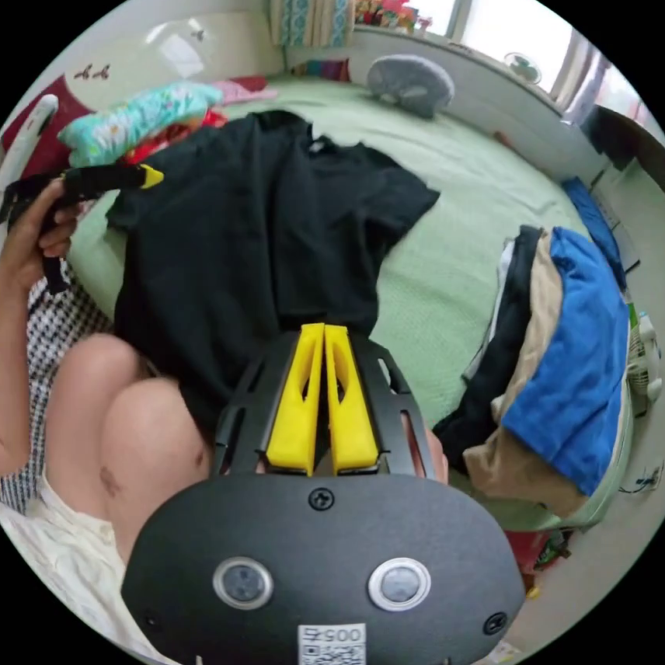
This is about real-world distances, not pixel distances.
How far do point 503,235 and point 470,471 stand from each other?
17.36 inches

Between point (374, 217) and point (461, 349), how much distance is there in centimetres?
24.2

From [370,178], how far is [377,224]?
0.144 metres

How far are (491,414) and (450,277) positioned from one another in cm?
20.1

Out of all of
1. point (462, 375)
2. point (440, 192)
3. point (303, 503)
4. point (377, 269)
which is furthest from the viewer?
point (440, 192)

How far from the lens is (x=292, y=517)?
4.0 centimetres

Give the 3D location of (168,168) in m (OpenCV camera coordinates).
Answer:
(-0.331, -0.333, 0.284)

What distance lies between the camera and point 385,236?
0.311 m

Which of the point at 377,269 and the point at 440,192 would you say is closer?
the point at 377,269

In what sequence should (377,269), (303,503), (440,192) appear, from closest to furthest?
(303,503), (377,269), (440,192)

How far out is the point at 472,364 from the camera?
0.249m

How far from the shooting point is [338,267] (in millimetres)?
286

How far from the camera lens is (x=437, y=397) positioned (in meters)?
0.240

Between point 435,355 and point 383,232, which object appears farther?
point 383,232

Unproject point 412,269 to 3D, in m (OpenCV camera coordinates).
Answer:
(0.119, -0.094, 0.303)

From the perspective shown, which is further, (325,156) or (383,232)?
(325,156)

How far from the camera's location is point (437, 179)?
15.18 inches

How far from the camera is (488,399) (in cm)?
19.3

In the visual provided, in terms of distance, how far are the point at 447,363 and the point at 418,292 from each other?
106 mm

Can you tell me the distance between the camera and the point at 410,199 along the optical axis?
0.345 m

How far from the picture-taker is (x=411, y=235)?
1.057 ft

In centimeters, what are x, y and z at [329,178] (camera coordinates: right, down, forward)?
(-0.4, -29.3, 35.4)

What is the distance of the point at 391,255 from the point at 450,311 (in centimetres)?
12.3
